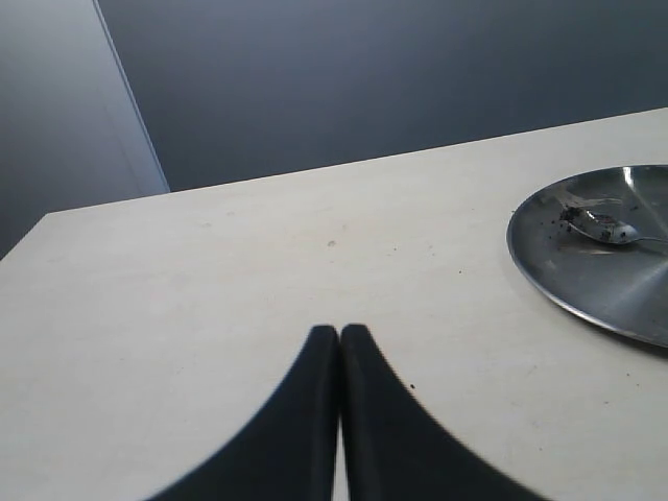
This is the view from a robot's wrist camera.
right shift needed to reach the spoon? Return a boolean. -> True
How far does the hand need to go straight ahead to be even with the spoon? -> Close to 33.0 cm.
